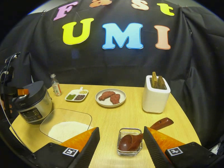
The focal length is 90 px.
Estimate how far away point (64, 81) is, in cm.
81.4
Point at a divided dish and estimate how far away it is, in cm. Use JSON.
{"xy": [77, 95], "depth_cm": 61.3}
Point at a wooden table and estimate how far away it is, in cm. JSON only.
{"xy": [120, 115], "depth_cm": 45.8}
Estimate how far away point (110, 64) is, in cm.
76.3
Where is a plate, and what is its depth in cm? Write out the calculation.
Pixel: (122, 96)
Edge pixels: (95, 99), (125, 97)
Size in pixels = √((125 − 95)² + (99 − 97)²) = 30 px
Real size ≈ 20.4 cm
Distance from the camera = focal length × real size ÷ size in pixels = 90 × 20.4 ÷ 30 = 61.2 cm
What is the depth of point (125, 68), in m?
0.788
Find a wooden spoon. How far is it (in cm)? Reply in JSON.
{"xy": [132, 141], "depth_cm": 22.4}
